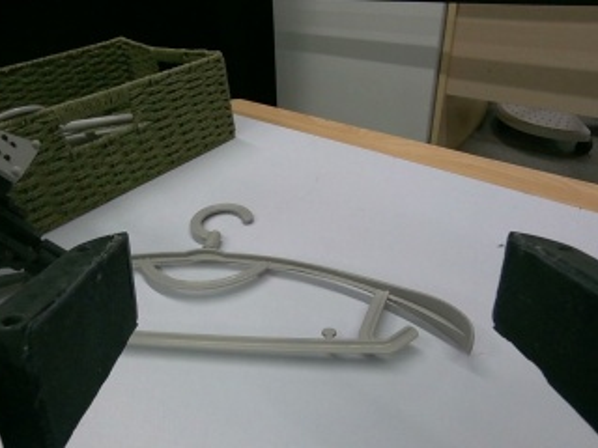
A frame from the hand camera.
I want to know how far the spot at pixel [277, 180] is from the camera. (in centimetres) 48 centimetres.
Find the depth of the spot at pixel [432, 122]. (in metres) About 1.55 metres from the camera.
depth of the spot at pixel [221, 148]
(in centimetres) It's about 56 centimetres away.
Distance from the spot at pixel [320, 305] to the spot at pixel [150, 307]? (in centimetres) Close to 14 centimetres.
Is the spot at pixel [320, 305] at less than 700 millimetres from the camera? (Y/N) Y
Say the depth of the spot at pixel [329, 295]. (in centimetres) Roughly 33 centimetres.
